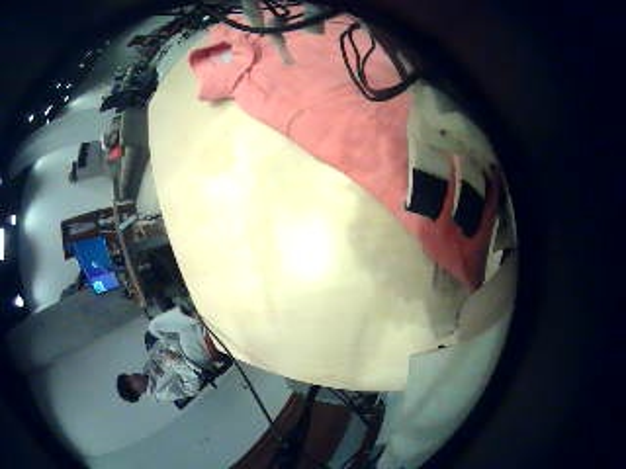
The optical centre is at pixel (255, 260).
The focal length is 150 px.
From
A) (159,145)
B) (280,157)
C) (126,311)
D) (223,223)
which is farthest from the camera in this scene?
(126,311)

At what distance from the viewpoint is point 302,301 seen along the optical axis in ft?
0.479

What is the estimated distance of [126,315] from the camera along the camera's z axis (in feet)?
4.995

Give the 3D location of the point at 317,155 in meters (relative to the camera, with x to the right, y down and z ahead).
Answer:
(0.044, -0.075, 0.085)

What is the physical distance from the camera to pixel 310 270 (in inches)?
5.14

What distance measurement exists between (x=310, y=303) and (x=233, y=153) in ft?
0.591

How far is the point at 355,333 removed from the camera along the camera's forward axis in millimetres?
119

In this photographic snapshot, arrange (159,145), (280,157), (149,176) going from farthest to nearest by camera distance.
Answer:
(149,176) > (159,145) > (280,157)

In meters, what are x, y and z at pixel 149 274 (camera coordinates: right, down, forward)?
(-1.327, 0.180, 1.576)

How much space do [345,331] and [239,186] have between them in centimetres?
18.8

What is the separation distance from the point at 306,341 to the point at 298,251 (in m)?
0.113

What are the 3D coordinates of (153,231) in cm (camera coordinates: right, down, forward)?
(-166.2, -46.8, 205.5)

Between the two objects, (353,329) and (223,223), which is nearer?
(353,329)

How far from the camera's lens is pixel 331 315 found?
13.0 centimetres

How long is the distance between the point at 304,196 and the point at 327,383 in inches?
9.82

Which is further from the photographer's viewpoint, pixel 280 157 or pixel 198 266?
pixel 198 266

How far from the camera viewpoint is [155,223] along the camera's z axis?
6.789 feet

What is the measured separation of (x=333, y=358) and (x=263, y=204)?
0.194 m

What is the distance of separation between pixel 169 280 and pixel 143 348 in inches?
37.86

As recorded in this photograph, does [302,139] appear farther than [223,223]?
No

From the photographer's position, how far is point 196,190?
0.626ft

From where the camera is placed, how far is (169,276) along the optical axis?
1.657m

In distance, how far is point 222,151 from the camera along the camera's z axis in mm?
143
